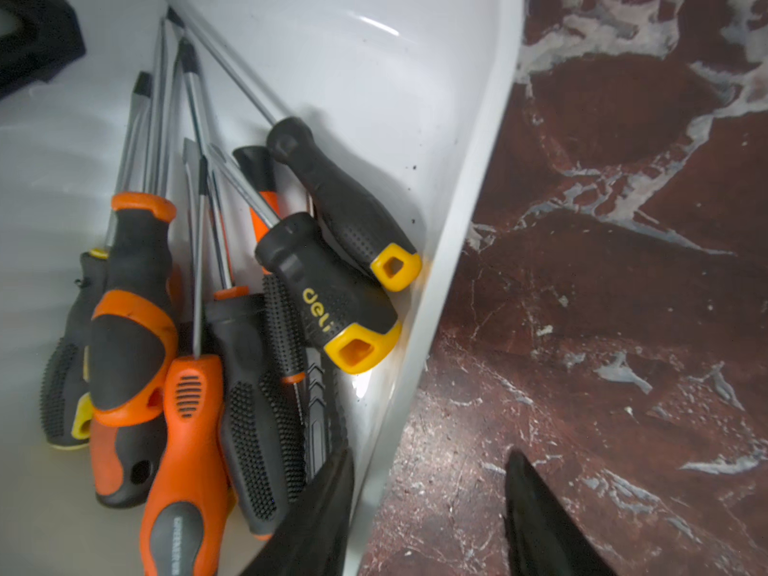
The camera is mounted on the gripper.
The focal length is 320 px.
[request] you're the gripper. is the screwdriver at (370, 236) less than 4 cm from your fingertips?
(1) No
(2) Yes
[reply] 1
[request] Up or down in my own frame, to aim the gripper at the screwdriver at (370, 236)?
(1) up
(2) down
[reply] 1
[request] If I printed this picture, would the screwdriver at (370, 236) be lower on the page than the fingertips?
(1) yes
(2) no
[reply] 2
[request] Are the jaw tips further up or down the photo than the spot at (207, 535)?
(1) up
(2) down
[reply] 1
